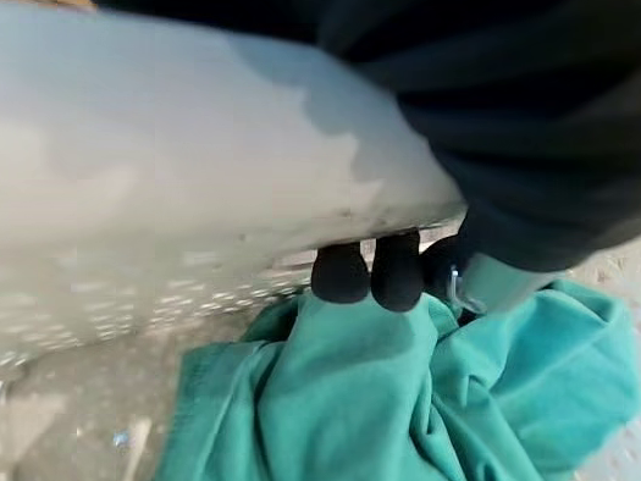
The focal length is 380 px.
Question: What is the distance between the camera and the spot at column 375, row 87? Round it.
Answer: 6 centimetres.

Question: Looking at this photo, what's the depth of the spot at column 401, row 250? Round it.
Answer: 12 centimetres.

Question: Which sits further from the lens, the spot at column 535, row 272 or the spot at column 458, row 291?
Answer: The spot at column 458, row 291.

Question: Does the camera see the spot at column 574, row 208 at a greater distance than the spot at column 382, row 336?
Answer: Nope.

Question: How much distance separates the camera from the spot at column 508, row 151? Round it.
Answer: 6 centimetres.

